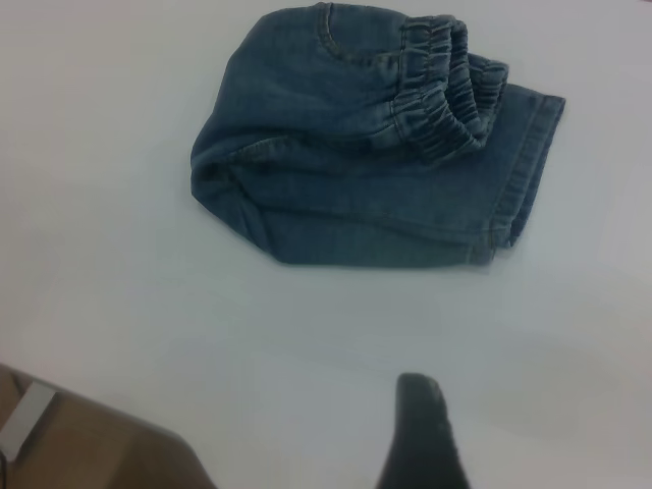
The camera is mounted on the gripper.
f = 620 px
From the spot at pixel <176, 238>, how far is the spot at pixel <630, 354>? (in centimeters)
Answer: 35.2 centimeters.
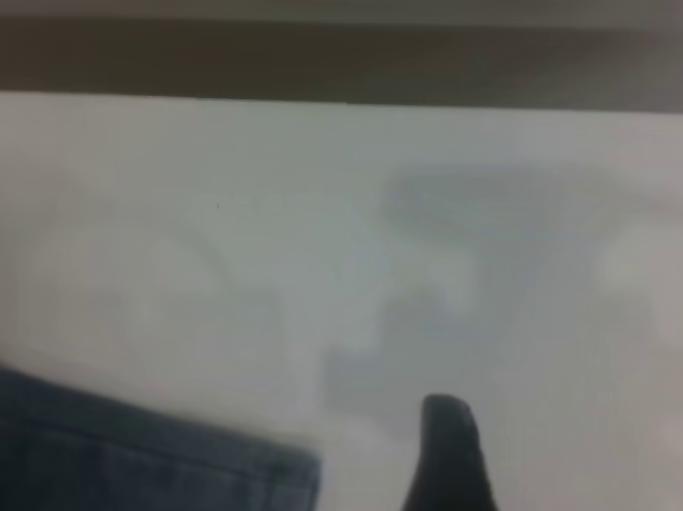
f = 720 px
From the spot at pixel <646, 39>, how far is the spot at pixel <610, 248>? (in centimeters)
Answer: 10.6 centimeters.
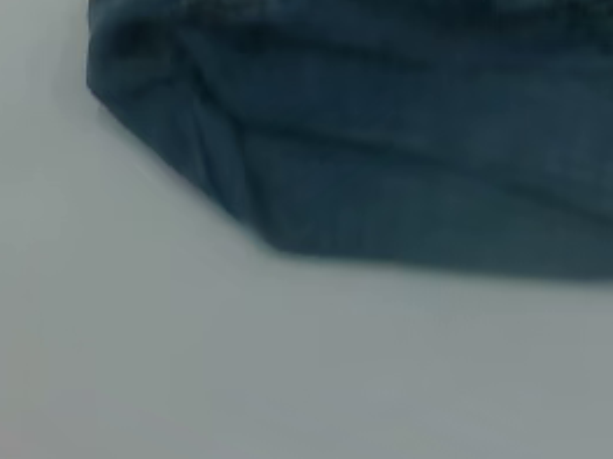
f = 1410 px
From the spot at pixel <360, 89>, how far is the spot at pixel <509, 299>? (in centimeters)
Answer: 9.5 centimeters.
